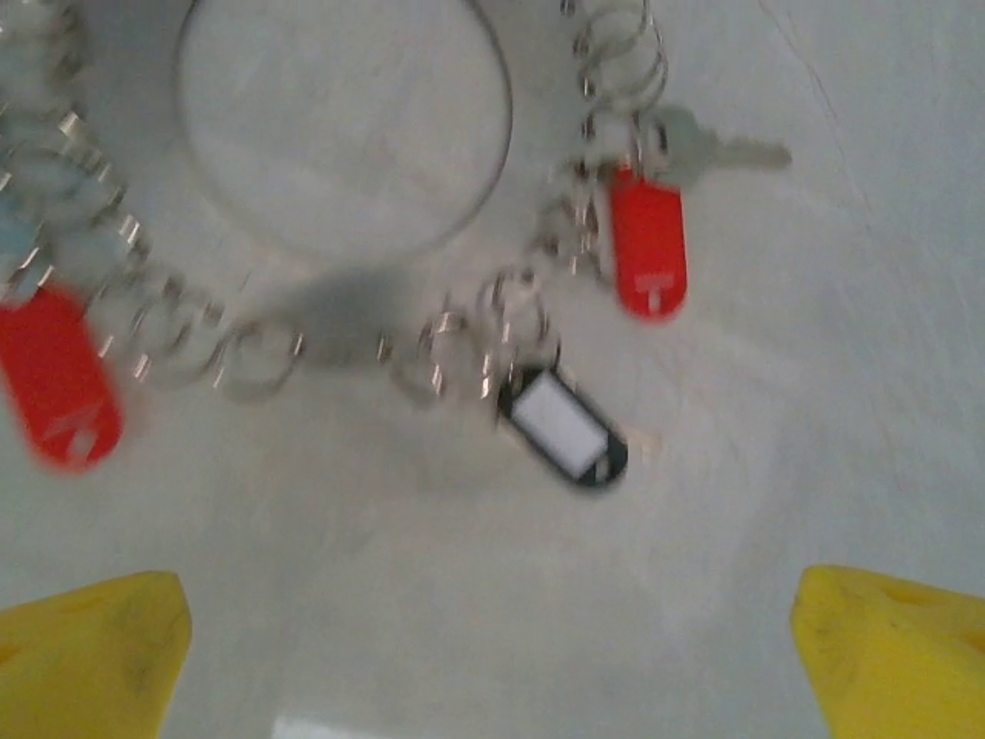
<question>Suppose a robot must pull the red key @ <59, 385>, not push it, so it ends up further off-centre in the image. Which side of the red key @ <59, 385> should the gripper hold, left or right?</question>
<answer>left</answer>
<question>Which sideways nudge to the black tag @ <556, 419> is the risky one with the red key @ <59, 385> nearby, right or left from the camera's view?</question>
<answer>left</answer>
